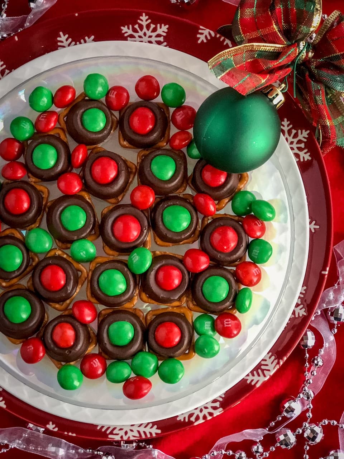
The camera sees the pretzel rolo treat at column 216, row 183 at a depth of 28.6 centimetres.
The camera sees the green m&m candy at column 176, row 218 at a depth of 28.3 centimetres.
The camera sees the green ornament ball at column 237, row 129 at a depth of 24.7 centimetres.
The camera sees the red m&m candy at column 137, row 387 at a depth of 27.7 centimetres.
